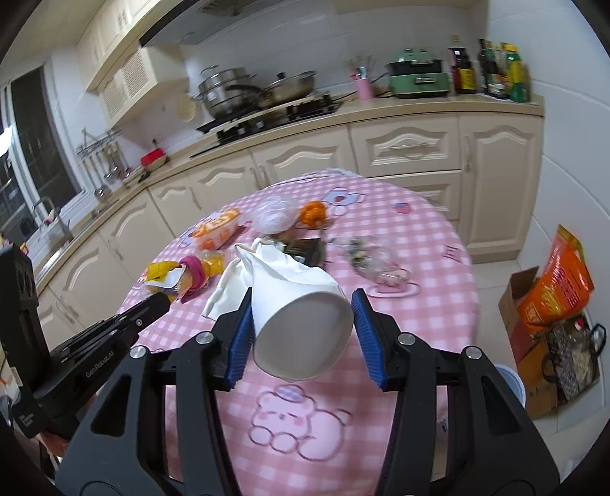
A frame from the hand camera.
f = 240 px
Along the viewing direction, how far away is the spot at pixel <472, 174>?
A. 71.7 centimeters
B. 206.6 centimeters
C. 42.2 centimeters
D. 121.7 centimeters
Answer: A
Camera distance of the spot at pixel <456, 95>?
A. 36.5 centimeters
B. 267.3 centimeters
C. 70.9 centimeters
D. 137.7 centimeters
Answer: C
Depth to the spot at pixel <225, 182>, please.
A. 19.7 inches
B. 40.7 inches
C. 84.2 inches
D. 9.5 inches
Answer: B
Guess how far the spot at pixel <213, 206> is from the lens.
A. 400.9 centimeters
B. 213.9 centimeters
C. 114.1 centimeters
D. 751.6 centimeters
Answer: C
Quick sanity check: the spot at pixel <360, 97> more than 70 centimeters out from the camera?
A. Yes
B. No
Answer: A
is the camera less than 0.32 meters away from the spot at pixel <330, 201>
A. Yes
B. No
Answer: B
